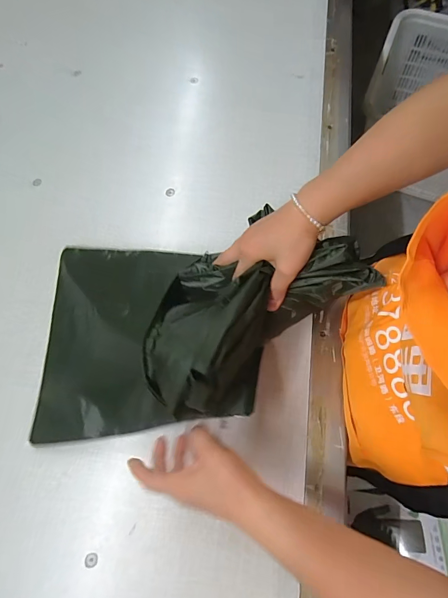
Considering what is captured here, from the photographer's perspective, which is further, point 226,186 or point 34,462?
point 226,186

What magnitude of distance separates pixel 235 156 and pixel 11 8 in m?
0.603

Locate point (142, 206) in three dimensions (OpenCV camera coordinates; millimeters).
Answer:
(-126, -151, 569)

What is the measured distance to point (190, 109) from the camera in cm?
62.3

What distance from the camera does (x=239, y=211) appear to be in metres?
0.553

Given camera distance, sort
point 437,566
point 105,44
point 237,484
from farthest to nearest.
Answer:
point 437,566
point 105,44
point 237,484

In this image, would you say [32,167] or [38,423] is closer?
[38,423]

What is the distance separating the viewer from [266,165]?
56.8 centimetres

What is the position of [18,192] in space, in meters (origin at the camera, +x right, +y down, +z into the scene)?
(-0.325, -0.174, 0.591)

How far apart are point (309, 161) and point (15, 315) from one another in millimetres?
501

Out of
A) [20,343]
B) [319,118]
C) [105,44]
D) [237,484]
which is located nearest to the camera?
[237,484]

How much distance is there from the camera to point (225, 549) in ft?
1.425

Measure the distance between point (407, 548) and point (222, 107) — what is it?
97.1 cm

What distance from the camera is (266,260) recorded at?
371 millimetres

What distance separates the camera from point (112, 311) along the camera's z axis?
17.35 inches

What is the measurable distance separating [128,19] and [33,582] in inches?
35.66

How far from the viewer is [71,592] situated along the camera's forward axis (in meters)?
0.433

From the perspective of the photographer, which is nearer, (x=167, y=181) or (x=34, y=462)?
(x=34, y=462)

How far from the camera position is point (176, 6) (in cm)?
68.4

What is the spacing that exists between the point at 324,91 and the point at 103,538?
72.5 cm

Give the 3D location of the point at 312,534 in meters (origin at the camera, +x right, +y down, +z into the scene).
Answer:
(0.075, 0.192, 0.305)

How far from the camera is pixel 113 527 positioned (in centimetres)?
45.0

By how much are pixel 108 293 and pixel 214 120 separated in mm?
365
